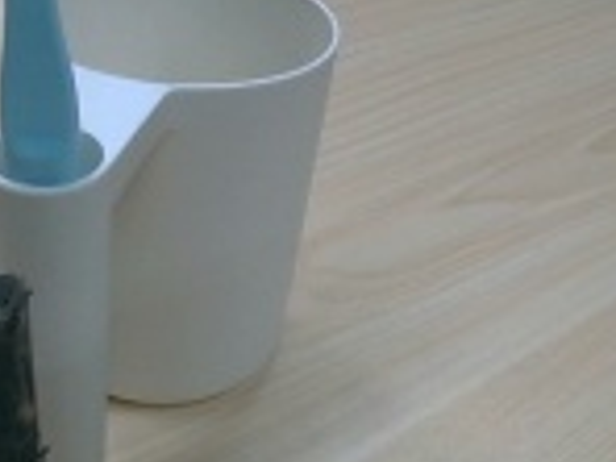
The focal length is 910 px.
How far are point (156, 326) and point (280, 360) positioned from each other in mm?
55

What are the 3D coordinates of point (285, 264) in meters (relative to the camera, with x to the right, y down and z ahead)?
(-0.006, 0.009, 0.233)

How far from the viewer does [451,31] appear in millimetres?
480

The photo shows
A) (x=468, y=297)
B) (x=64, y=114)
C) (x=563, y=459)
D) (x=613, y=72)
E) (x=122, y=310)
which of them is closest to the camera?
(x=64, y=114)

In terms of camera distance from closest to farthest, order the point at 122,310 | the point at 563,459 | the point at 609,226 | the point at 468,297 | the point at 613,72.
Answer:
1. the point at 122,310
2. the point at 563,459
3. the point at 468,297
4. the point at 609,226
5. the point at 613,72

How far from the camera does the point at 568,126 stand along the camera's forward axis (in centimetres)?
40.9

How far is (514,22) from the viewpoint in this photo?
0.50 m

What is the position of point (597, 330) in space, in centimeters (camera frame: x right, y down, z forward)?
(9.3, 3.2, 29.5)

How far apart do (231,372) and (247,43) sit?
8.8 centimetres

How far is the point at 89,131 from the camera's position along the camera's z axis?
159mm

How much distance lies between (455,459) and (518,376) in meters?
0.04

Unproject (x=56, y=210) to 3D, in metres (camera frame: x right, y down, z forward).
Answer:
(-0.041, -0.003, 0.146)

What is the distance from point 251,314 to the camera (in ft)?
0.76

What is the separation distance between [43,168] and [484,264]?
0.662 ft

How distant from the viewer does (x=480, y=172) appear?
365 millimetres

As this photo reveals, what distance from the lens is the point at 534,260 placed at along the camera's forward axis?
1.053ft

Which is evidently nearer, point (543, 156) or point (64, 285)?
point (64, 285)

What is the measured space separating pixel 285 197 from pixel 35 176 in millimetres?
80

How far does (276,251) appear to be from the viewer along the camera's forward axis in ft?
0.73

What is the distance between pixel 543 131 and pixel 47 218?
0.29 m

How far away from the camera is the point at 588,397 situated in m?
0.27
